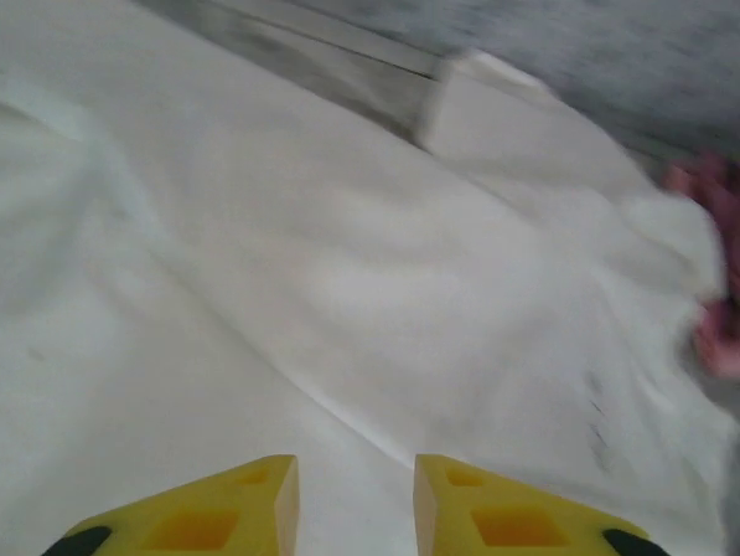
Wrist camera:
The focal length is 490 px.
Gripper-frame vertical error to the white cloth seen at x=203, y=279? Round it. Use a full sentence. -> In the gripper frame, the vertical correction needed to align with the white cloth seen at x=203, y=279 is 3 cm down.
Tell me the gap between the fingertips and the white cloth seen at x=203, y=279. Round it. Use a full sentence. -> The white cloth seen at x=203, y=279 lies roughly 19 cm from the fingertips.
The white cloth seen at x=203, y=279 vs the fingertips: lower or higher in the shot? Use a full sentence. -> The white cloth seen at x=203, y=279 is higher in the shot.
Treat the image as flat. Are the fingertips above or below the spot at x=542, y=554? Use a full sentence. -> The fingertips appear above the spot at x=542, y=554 in the image.
